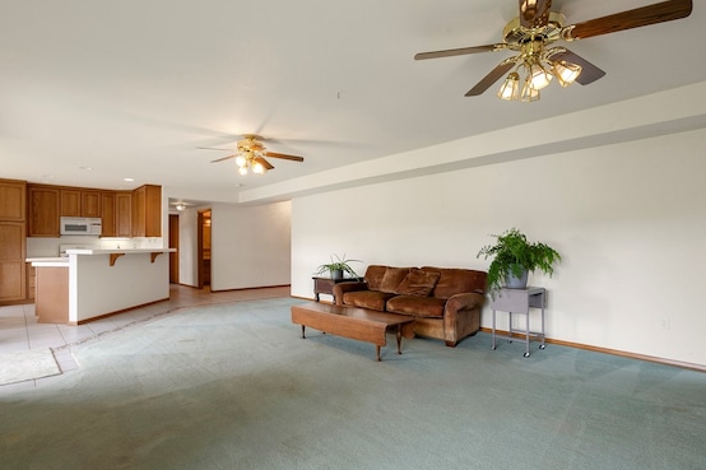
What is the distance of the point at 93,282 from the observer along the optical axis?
5.54 meters

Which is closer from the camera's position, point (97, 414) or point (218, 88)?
point (97, 414)

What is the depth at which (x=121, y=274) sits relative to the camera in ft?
20.6

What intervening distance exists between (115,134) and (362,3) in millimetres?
3514

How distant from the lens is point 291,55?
2.59 m

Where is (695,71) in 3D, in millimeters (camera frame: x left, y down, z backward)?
(-2629, -1252, -3023)

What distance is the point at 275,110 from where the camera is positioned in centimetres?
358

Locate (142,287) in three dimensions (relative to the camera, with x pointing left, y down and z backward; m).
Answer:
(4.05, 1.00, -6.93)

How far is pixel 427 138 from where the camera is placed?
4677 millimetres

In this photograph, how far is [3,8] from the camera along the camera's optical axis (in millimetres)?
1984

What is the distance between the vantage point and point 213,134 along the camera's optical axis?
428 centimetres

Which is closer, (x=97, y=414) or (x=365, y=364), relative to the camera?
(x=97, y=414)

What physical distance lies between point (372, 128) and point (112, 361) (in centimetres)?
368

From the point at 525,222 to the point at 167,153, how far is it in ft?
16.0

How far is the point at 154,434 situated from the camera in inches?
87.9

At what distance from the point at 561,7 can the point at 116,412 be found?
383 cm

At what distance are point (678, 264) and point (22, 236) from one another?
10325 mm

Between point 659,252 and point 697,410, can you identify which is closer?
point 697,410

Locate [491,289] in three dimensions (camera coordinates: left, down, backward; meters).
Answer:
(-1.69, 0.68, -4.64)

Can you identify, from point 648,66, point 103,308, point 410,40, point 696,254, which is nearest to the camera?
point 410,40

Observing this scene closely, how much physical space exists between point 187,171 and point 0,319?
3.69m

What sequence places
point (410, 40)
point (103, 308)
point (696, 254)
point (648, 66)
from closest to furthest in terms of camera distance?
point (410, 40), point (648, 66), point (696, 254), point (103, 308)

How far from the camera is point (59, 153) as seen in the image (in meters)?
5.06
